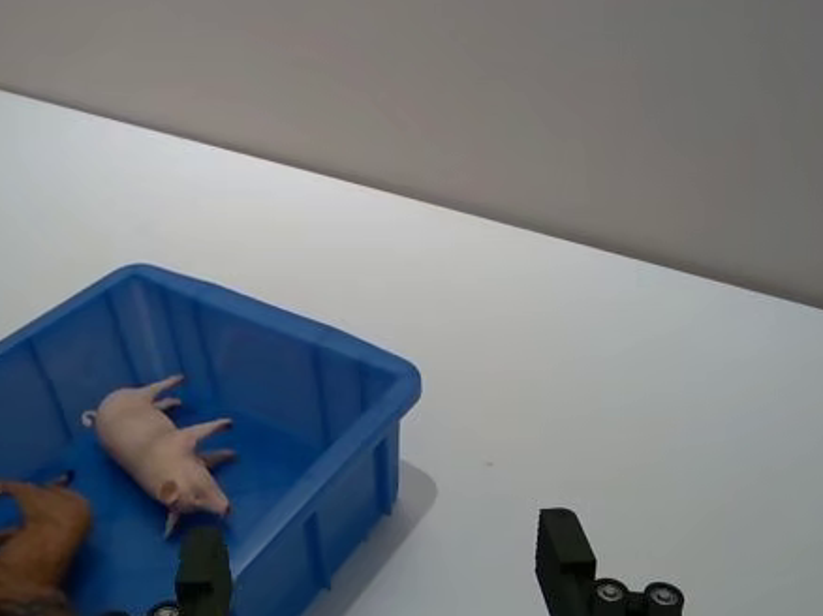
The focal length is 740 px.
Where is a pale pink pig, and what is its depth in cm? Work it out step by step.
Location: (162, 451)
Edge pixels: (135, 479), (207, 421)
Size in pixels = sqrt((207 - 135)^2 + (479 - 421)^2) = 92 px
True size: about 4.1 cm
Depth = focal length * true size / size in pixels = 740 * 4.1 / 92 = 33.0 cm
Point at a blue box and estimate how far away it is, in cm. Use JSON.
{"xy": [348, 382], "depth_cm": 32.4}
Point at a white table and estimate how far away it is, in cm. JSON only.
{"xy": [741, 425], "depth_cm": 36.8}
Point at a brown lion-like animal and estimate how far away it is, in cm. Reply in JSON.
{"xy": [12, 575], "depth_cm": 27.9}
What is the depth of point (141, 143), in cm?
69.7
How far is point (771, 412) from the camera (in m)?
0.373
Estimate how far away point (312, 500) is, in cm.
25.6
